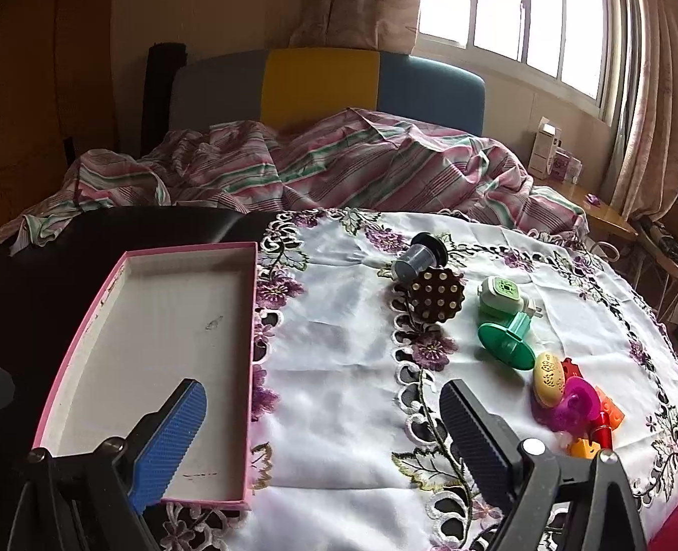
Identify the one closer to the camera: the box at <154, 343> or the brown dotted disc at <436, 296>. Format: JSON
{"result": "box"}
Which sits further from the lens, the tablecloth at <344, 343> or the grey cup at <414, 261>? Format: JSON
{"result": "grey cup"}
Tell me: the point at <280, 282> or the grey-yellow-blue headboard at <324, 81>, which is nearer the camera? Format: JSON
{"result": "point at <280, 282>"}
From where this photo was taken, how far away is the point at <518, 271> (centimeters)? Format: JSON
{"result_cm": 44.0}
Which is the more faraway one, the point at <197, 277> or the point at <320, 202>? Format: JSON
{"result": "point at <320, 202>"}
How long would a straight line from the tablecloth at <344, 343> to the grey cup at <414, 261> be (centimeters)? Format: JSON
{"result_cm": 13.8}
